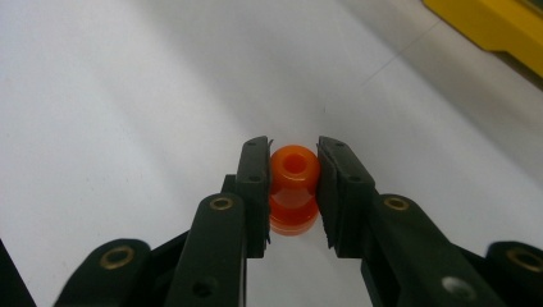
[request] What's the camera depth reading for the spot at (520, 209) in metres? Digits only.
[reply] 0.146
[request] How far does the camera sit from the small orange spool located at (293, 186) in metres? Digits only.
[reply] 0.093
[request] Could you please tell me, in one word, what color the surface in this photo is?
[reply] White
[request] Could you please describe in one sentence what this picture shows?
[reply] A black robotic gripper holds a small, rounded orange object with a hole in its top over a plain pale surface, with part of a yellow object visible in the upper right corner.
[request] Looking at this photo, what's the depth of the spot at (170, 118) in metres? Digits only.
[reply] 0.164
